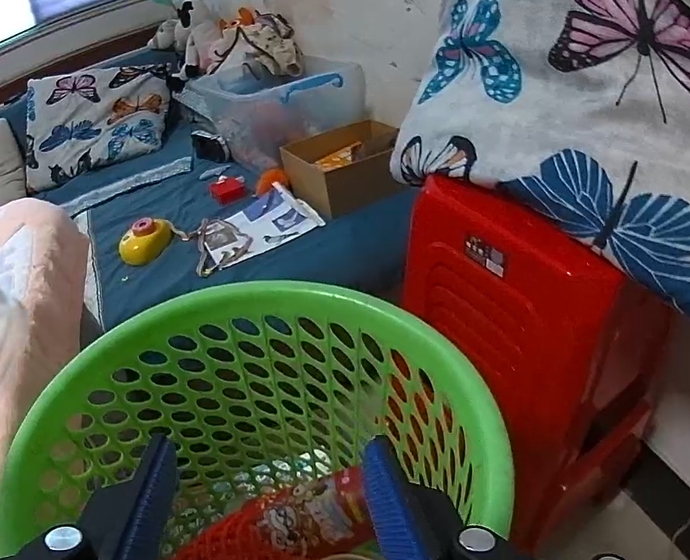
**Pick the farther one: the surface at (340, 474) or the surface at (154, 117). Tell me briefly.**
The surface at (154, 117).

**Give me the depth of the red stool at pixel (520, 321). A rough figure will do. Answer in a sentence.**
Its depth is about 455 millimetres.

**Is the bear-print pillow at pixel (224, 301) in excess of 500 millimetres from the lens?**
No bear-print pillow in view, so I can't say.

